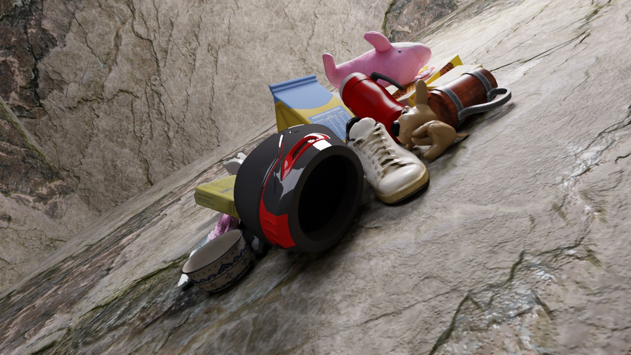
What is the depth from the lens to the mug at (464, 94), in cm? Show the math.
Opposite edges: (434, 113), (496, 81)
True span parallel to the image plane ≈ 12.3 cm
Apparent span = √((496 - 434)² + (113 - 81)²) = 70 px
Focal length ≈ 450 px
Distance from the camera = focal length × true span / apparent span = 450 × 12.3 / 70 = 79.1 cm
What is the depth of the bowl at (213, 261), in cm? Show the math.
Opposite edges: (191, 282), (248, 244)
True span parallel to the image plane ≈ 11.2 cm
Apparent span = √((248 - 191)² + (282 - 244)²) = 69 px
Distance from the camera = focal length × true span / apparent span = 450 × 11.2 / 69 = 73.0 cm
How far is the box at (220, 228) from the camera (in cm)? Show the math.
Opposite edges: (235, 218), (177, 286)
True span parallel to the image plane ≈ 18.0 cm
Apparent span = √((235 - 177)² + (286 - 218)²) = 89 px
Distance from the camera = focal length × true span / apparent span = 450 × 18.0 / 89 = 91.0 cm
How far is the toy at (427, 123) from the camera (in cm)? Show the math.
Opposite edges: (419, 79), (467, 136)
True span parallel to the image plane ≈ 12.5 cm
Apparent span = √((467 - 419)² + (136 - 79)²) = 75 px
Distance from the camera = focal length × true span / apparent span = 450 × 12.5 / 75 = 75.0 cm
